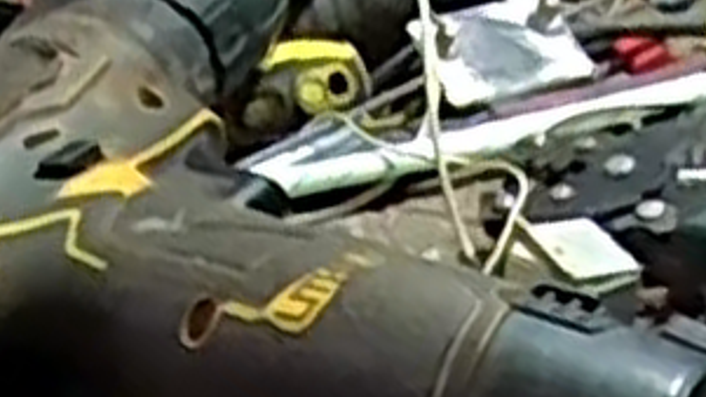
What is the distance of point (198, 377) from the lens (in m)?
0.307

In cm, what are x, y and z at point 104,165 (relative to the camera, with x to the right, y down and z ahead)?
(-5.2, -0.7, 35.3)

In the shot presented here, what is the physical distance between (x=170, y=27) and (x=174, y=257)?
0.102 metres

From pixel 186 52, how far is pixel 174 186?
56 millimetres

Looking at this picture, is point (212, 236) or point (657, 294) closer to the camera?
point (212, 236)

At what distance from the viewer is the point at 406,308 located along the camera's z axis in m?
0.289

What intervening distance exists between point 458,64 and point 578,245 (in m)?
0.110

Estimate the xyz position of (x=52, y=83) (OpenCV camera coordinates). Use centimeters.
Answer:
(-6.5, -2.5, 36.6)

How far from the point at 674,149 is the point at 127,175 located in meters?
0.138

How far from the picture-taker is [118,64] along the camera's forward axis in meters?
0.382

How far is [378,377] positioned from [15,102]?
0.119m

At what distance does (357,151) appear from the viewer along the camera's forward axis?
1.467 feet

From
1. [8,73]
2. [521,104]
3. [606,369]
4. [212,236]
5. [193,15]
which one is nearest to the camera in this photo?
[606,369]

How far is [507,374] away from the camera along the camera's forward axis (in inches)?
10.88

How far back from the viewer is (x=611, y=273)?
372 mm

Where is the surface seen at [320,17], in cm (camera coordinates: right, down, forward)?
(-0.9, -5.2, 48.9)

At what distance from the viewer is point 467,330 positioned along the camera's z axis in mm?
283

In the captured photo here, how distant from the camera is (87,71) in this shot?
1.229 ft

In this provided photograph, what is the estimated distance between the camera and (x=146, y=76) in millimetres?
387

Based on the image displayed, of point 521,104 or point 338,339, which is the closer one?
point 338,339

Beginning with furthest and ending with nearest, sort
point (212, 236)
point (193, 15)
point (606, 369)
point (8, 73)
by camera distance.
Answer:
point (193, 15)
point (8, 73)
point (212, 236)
point (606, 369)

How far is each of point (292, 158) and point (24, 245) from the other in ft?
0.457

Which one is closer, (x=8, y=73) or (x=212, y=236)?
(x=212, y=236)
